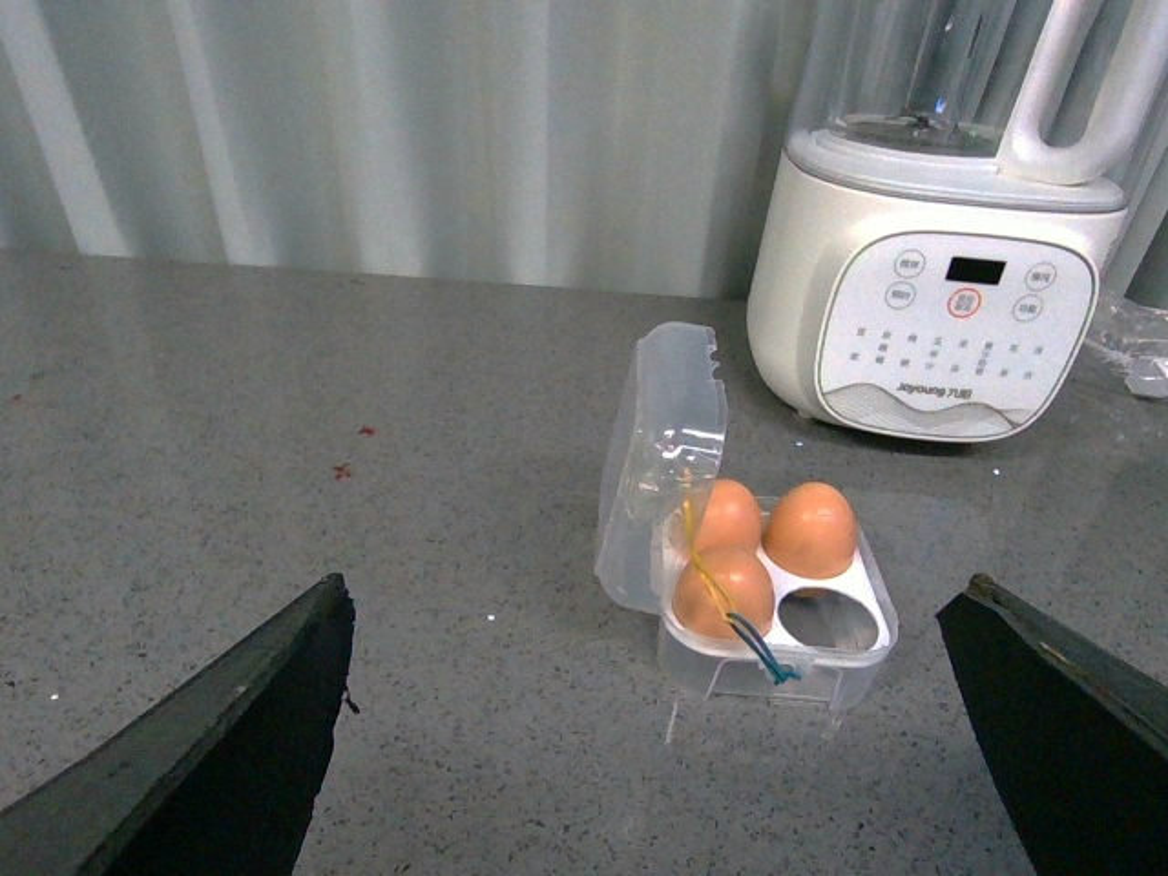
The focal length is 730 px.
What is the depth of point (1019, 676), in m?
0.09
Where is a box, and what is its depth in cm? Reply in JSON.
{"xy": [833, 630], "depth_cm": 31.8}
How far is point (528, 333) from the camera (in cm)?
63.8
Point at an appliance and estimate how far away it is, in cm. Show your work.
Position in the image: (968, 145)
Edge pixels: (782, 161), (1116, 239)
Size in the image = sqrt((1116 - 782)^2 + (239 - 161)^2) = 343 px
True size ≈ 19.7 cm
Depth = focal length * true size / size in the image = 730 * 19.7 / 343 = 41.9 cm
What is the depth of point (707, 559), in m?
0.30
